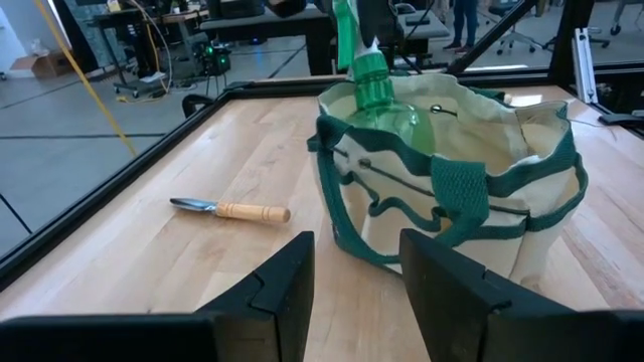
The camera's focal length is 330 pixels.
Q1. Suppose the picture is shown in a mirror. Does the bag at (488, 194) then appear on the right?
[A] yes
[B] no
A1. [B]

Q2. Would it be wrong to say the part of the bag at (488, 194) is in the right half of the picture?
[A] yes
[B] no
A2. [B]

